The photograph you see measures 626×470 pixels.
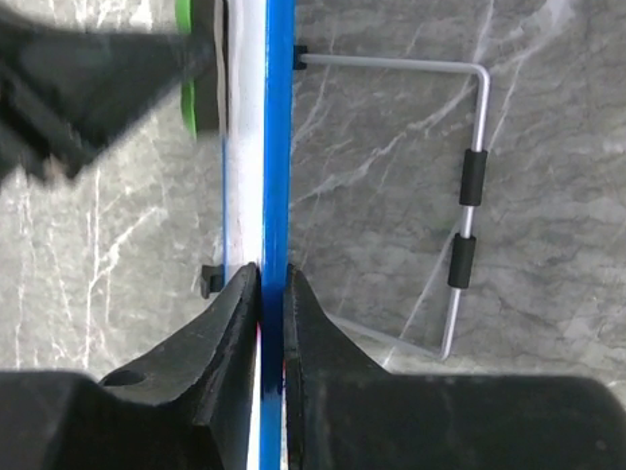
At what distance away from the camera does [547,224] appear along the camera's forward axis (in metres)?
0.243

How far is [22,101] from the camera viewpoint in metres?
0.227

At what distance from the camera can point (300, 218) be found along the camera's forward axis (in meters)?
0.325

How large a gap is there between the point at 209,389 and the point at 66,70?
222 mm

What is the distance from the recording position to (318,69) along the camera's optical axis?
290 mm

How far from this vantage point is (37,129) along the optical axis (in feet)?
0.774

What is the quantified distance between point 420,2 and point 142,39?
134 millimetres

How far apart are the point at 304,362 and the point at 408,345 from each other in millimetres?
232

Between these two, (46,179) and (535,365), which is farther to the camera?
(535,365)

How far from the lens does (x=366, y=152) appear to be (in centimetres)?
28.6

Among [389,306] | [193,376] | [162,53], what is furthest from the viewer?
[389,306]

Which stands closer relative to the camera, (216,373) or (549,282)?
(216,373)

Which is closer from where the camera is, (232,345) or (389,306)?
(232,345)

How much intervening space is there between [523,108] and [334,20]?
10.8 centimetres

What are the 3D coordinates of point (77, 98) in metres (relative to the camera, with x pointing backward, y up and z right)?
(-0.245, 0.065, -0.113)

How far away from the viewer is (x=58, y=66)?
23.7 centimetres

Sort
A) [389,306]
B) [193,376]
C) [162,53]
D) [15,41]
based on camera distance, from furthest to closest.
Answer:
[389,306]
[162,53]
[15,41]
[193,376]

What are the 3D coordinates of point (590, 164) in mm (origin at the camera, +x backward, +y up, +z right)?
(-226, 30, 117)

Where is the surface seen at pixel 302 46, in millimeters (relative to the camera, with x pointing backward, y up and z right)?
(-291, 105, -6)

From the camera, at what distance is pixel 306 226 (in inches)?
12.80

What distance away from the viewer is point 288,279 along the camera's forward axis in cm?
13.1

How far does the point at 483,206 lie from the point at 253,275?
15.8 centimetres

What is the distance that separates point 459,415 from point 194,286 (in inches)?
15.20
